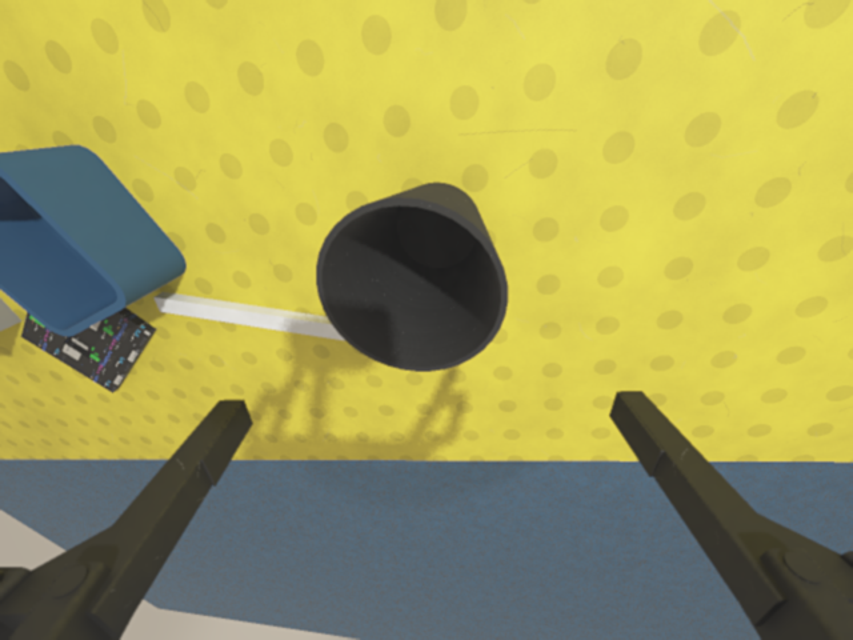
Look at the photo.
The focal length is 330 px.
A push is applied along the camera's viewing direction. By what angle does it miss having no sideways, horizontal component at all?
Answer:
about 34 deg
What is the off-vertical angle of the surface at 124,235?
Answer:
about 0 deg
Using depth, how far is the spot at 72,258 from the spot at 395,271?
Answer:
about 293 mm
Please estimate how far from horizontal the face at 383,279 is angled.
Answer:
about 82 deg
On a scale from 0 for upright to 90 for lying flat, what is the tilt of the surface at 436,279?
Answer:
about 8 deg
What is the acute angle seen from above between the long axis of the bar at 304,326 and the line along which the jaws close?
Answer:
about 5 deg
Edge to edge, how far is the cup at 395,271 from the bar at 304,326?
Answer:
about 79 mm
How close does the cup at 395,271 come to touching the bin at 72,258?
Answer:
about 173 mm
